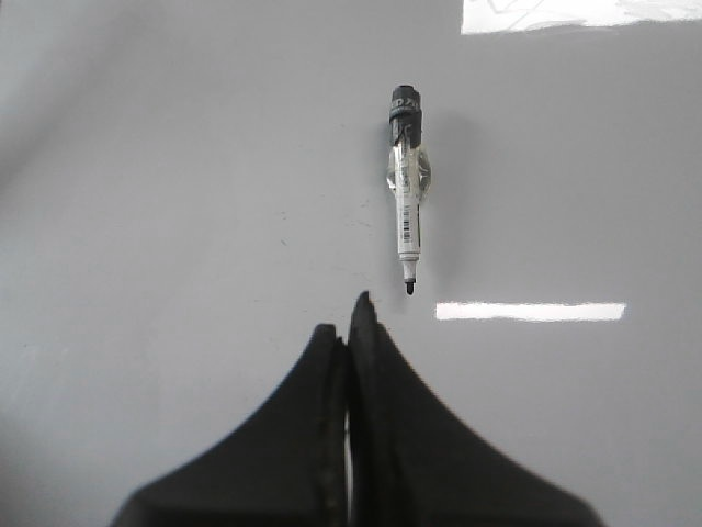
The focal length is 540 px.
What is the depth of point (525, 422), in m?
0.34
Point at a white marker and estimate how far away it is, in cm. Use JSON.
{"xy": [408, 165], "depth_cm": 34.1}
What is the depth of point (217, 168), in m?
0.39
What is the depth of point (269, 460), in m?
0.06
